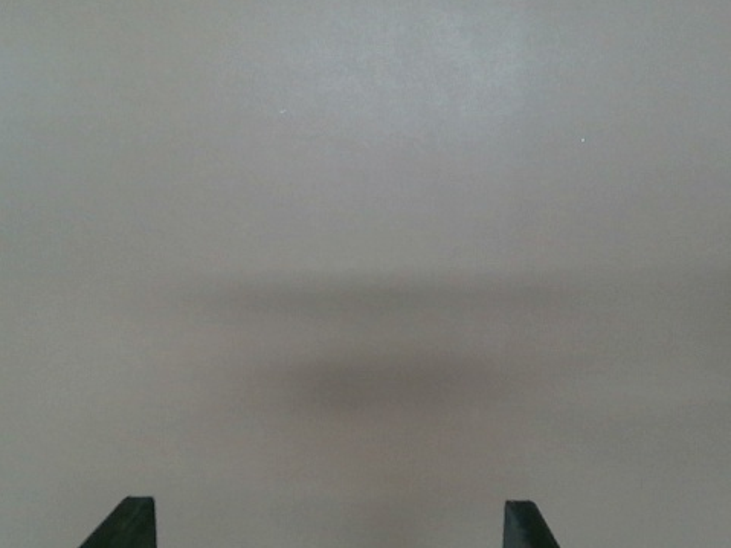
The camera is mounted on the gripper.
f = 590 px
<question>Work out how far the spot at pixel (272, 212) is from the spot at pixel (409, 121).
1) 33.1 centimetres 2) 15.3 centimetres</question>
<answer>2) 15.3 centimetres</answer>
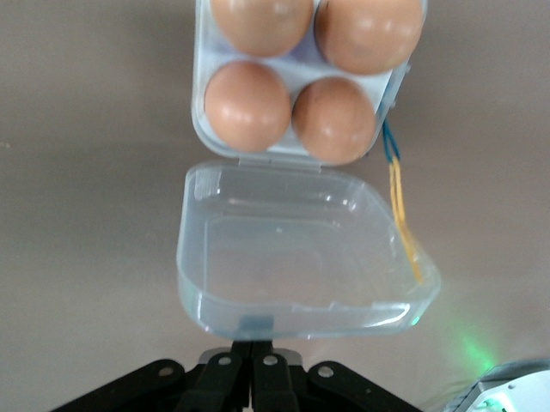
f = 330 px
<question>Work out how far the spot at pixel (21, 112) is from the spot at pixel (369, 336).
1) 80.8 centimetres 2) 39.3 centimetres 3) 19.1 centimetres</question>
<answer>2) 39.3 centimetres</answer>
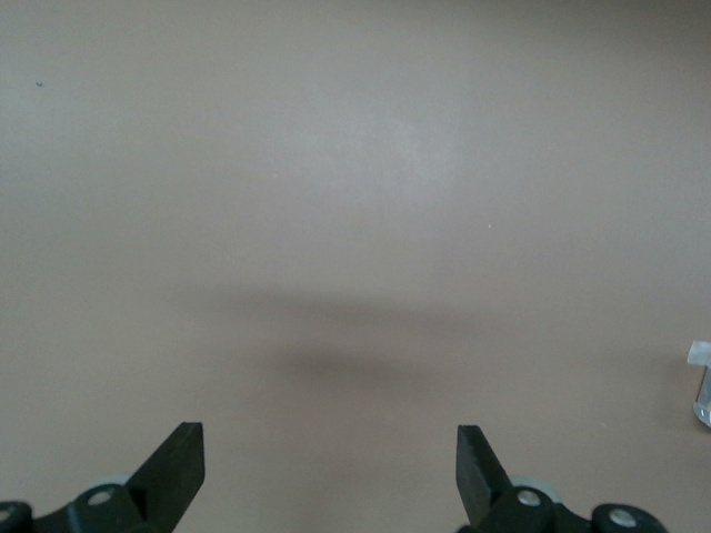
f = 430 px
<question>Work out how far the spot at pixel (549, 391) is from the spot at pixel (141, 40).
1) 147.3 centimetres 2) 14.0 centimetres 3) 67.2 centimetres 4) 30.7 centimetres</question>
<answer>3) 67.2 centimetres</answer>
